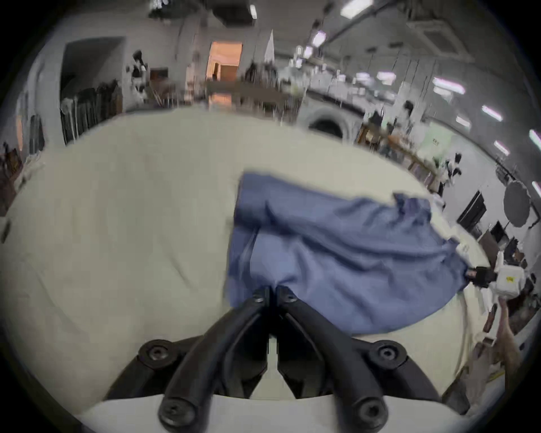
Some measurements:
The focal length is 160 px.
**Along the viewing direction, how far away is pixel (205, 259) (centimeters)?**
16.6 centimeters

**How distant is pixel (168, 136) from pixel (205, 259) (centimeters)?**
42.6 centimeters

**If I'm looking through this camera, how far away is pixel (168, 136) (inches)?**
14.9 inches

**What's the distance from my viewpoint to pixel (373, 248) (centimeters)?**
22.5 centimeters

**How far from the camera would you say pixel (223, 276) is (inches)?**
6.2 inches

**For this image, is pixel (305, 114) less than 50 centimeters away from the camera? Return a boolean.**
False

